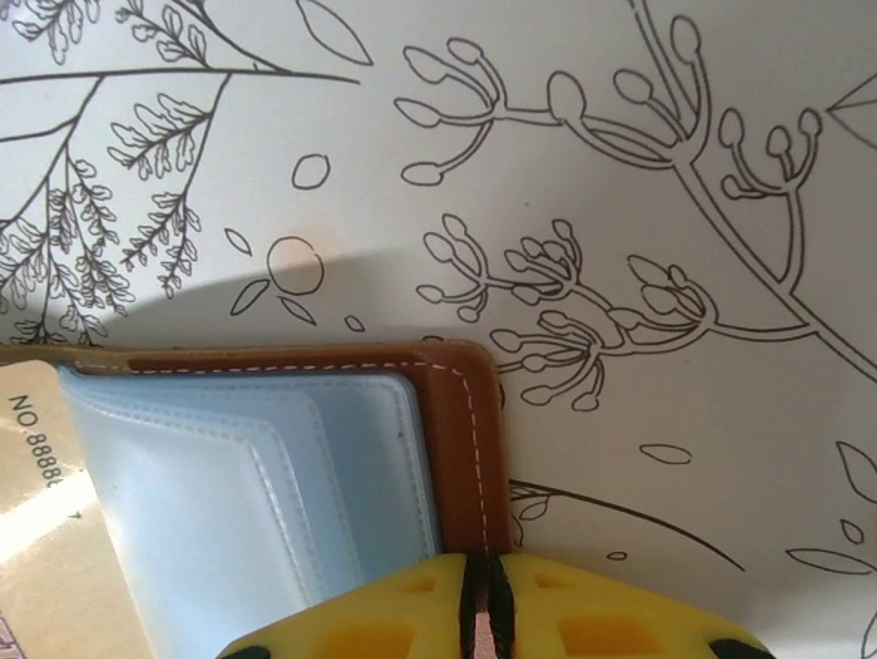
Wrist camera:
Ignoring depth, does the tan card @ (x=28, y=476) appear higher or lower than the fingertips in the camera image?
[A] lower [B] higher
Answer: B
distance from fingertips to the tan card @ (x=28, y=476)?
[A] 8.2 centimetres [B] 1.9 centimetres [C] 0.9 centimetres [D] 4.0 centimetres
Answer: A
